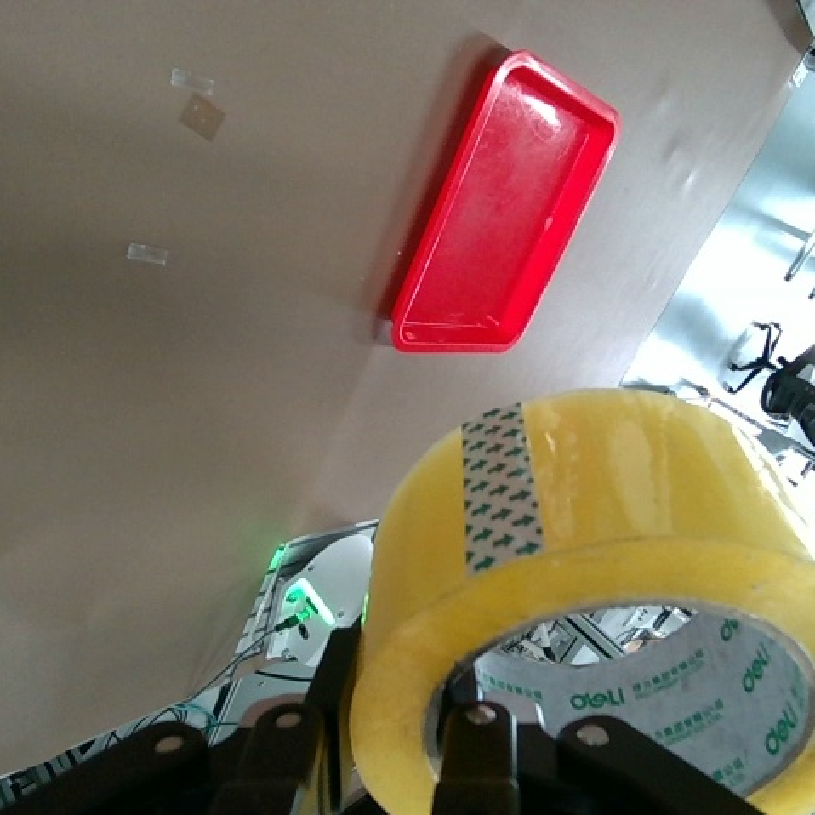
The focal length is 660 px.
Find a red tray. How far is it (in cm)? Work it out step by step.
Location: (538, 140)
Endpoints: (435, 351), (567, 78)
Span in pixels = sqrt((567 - 435)^2 + (351 - 78)^2) = 303 px
Real span: about 34.7 cm
Distance = focal length * real span / span in pixels = 660 * 34.7 / 303 = 75.6 cm
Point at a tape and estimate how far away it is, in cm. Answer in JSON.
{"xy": [626, 502], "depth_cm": 11.4}
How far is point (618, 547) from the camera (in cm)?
10.7
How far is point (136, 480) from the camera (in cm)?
64.2
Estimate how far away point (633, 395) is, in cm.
14.4
